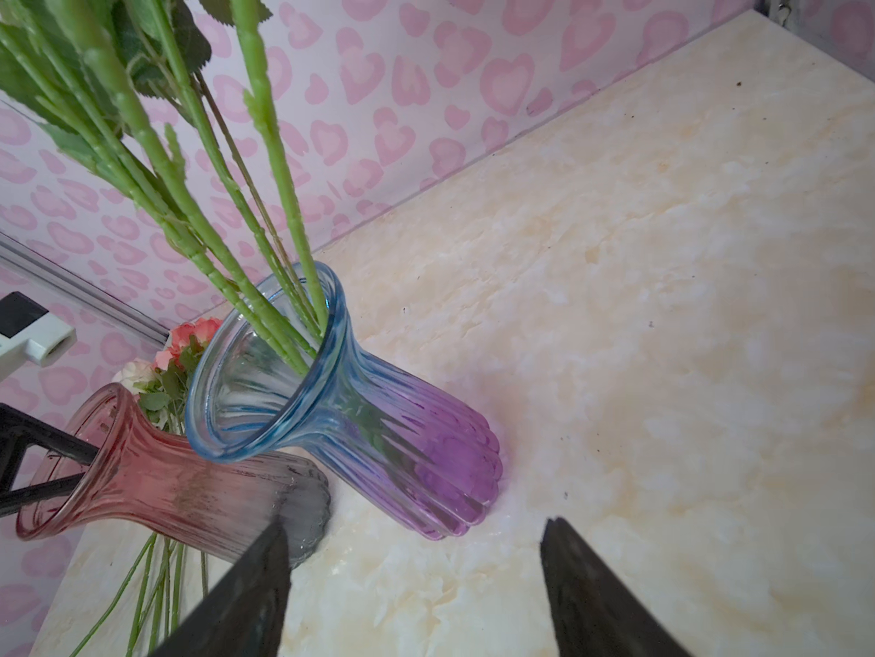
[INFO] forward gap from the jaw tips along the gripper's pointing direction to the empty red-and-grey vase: 13 cm.
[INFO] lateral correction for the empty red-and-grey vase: Left.
